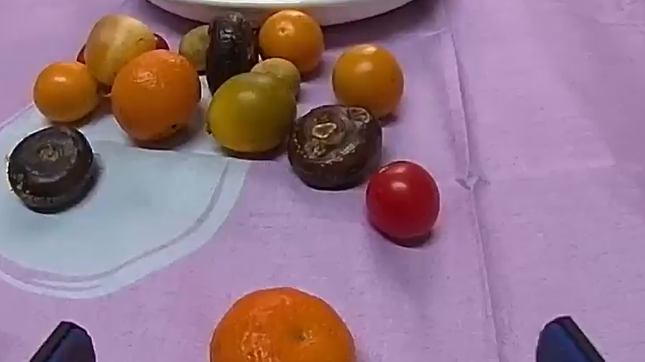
(1) Were the small red tomato at pixel (400,196) and the yellow-green fruit at pixel (251,111) swapped, would the camera then see the yellow-green fruit at pixel (251,111) to the right or left of the small red tomato at pixel (400,196)?
Solution: right
(2) Numbering them 1 and 2 from the left in this photo, which gets number 1, the small red tomato at pixel (400,196) or the yellow-green fruit at pixel (251,111)?
Solution: the yellow-green fruit
